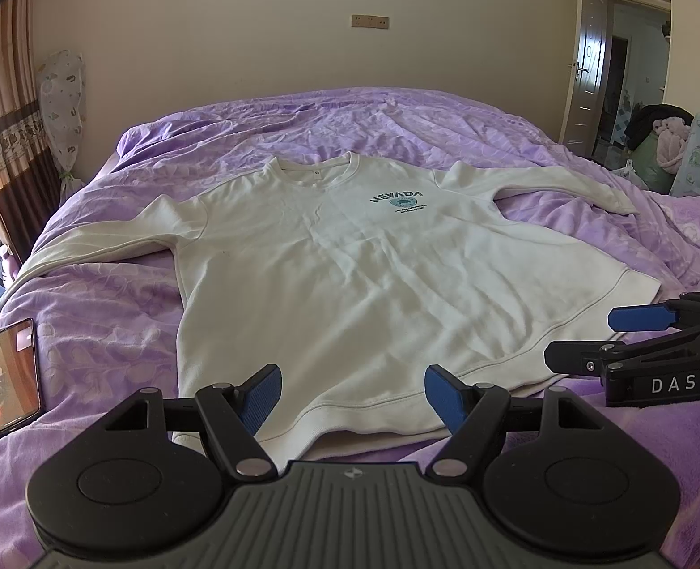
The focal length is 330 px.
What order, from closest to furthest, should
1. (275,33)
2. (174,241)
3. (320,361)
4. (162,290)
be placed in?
(320,361) → (162,290) → (174,241) → (275,33)

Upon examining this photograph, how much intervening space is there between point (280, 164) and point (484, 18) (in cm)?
221.0

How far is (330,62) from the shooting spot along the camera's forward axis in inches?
67.73

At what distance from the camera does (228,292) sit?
347 mm

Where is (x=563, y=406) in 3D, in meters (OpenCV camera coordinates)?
(0.061, 0.034, 0.076)

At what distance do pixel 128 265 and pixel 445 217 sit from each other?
0.45m

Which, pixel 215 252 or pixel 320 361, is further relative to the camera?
pixel 215 252

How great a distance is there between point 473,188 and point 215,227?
0.46 meters

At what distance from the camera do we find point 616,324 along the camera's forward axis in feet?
0.63

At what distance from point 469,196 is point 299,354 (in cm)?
41.9

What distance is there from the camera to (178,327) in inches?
11.71

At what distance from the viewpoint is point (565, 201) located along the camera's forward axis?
46.3 centimetres

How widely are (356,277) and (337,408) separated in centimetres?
19.2

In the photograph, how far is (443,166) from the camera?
679 millimetres

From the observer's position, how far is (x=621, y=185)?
64.3 cm

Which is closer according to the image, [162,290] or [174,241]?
[162,290]

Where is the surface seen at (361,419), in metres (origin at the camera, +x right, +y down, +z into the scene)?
(0.007, 0.087, 0.205)

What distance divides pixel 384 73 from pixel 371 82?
0.11 m

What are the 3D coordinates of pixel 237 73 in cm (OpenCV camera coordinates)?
(-66.3, -124.2, 160.4)

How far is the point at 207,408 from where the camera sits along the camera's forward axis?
8.2 cm

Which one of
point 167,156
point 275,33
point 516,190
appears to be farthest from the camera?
point 275,33

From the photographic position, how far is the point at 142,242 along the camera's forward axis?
37.5 centimetres

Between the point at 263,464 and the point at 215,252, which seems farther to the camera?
the point at 215,252
